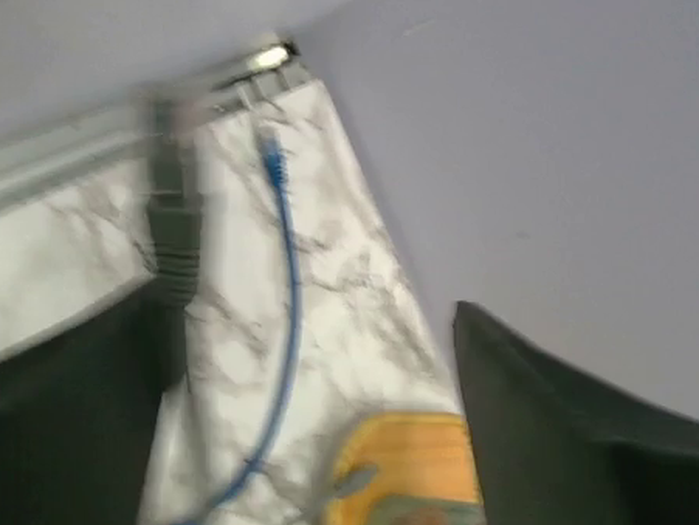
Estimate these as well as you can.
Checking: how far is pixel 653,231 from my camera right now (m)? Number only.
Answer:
0.391
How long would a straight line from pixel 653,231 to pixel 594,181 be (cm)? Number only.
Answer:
4.8
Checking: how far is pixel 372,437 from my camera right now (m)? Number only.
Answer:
0.486
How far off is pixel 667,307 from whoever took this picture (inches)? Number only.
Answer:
16.2
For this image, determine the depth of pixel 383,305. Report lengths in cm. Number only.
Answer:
53.1
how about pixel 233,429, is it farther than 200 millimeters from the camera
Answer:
yes
